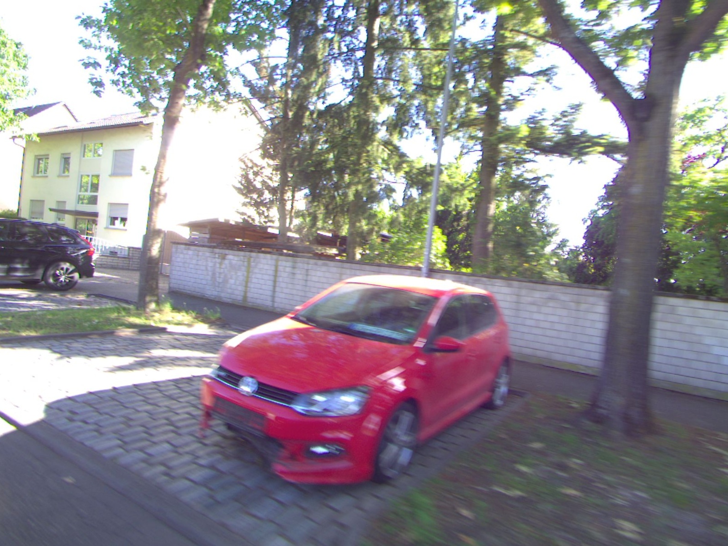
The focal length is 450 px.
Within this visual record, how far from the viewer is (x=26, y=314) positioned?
315 inches

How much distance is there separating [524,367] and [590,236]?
498 inches

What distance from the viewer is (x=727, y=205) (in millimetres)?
7354

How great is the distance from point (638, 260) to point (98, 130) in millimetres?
28304

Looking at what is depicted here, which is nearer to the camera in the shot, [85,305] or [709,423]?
[709,423]

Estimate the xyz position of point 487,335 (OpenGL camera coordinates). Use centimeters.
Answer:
(136, -66, -482)

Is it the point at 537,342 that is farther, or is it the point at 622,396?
the point at 537,342

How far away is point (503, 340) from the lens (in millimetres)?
5194

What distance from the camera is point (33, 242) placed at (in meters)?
11.5

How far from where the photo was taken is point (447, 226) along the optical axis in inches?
838

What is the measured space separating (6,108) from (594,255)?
82.3 ft

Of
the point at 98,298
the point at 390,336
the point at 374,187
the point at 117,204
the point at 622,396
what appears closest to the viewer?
the point at 390,336

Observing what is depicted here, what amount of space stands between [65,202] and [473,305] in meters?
30.7

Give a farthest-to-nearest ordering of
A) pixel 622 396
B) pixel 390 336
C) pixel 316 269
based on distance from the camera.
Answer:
pixel 316 269 → pixel 622 396 → pixel 390 336

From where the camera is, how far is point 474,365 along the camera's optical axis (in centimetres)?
435

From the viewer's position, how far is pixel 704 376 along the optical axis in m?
6.29

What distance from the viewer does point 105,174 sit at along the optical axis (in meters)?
25.9

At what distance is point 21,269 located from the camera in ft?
36.9

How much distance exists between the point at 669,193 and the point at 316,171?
24.3 feet

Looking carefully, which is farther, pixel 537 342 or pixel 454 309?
pixel 537 342

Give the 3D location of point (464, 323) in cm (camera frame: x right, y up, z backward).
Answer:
(100, -48, -435)

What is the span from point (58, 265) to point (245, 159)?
219 inches

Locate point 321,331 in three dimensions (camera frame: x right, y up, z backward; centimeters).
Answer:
(-35, -47, -378)
